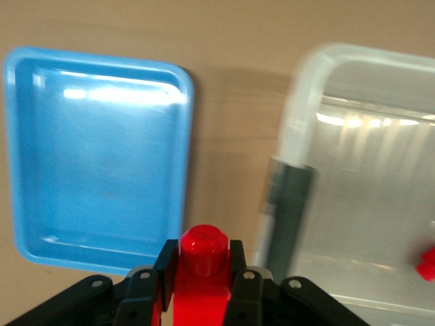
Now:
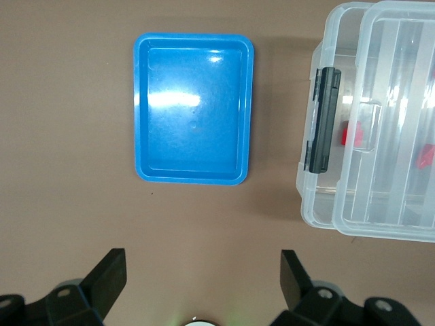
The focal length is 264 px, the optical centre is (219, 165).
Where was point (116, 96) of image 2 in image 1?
out of view
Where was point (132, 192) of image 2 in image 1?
[18, 269]
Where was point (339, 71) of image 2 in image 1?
[312, 169]
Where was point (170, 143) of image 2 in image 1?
[71, 209]
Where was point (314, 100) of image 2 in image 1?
[264, 210]
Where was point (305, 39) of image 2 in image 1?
[276, 75]
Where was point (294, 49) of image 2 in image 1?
[258, 88]
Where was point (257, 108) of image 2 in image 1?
[198, 171]
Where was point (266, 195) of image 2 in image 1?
hidden
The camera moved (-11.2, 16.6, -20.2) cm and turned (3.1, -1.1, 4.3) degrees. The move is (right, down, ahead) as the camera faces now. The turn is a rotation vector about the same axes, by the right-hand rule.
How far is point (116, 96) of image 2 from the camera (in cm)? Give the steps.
Same point in image 1: out of view, so can't triangulate
Depth by eye ≈ 61.9 cm
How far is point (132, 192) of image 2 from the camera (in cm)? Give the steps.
Same point in image 1: (18, 269)
Lens distortion: small
Without the rotation = (18, 269) rotated by (-3.1, 1.1, -4.3) degrees = (30, 299)
Shift in y = 299 - 192 = 107 px
Pixels from centre = 299 - 165 = 134 px
Depth = (focal length × move down - pixels from centre × move ahead) / shift = (264 × 16.6 - 134 × (-20.2)) / 107 = (4382.4 - (-2706.8)) / 107 = 7089.2 / 107 = 66.3 cm
